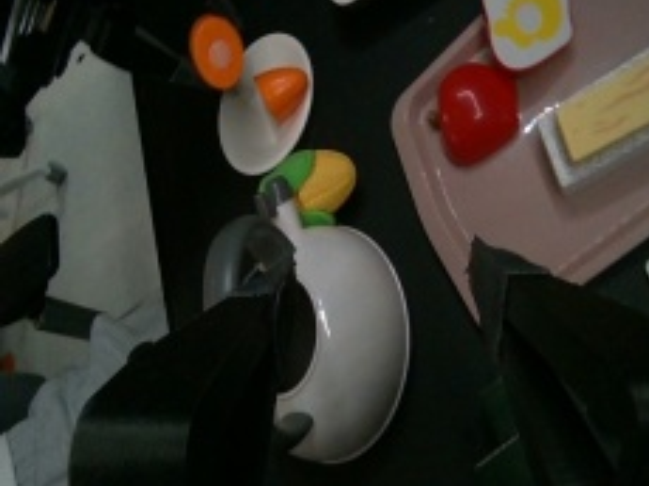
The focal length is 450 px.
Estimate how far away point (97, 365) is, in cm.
64.5
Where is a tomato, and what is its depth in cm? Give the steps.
Position in the image: (478, 111)
Edges: (435, 114), (517, 114)
Size in pixels = 517 - 435 = 82 px
Actual size ≈ 5.2 cm
Depth = focal length · actual size / size in pixels = 450 · 5.2 / 82 = 28.5 cm
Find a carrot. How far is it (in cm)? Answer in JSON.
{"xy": [277, 89], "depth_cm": 37.1}
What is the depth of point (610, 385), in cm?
7.6
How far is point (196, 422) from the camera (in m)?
0.07
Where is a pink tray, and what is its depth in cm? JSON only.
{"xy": [636, 196], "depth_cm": 25.0}
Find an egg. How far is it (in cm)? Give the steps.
Position in the image: (523, 12)
Edges: (489, 23), (567, 9)
Size in pixels = √((567 - 489)² + (23 - 9)²) = 79 px
Actual size ≈ 4.7 cm
Depth = focal length · actual size / size in pixels = 450 · 4.7 / 79 = 26.8 cm
